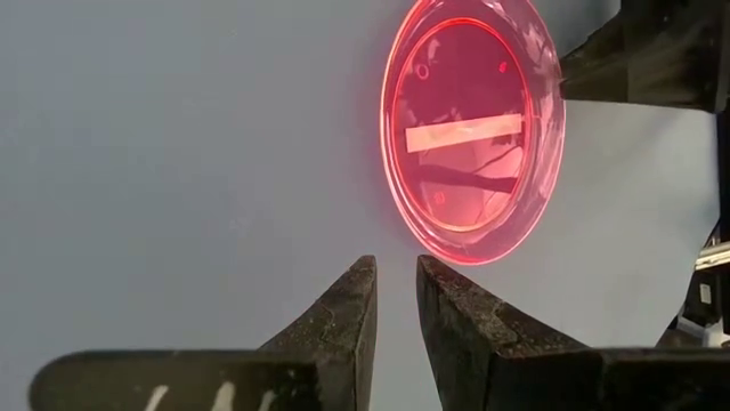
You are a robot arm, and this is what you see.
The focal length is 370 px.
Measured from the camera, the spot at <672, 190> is 43 centimeters away.
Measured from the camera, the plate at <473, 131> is 22 centimeters away.
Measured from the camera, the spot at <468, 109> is 21 centimeters away.
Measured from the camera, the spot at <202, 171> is 14 centimeters away.
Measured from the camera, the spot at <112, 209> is 12 centimeters away.
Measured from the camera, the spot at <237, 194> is 15 centimeters away.
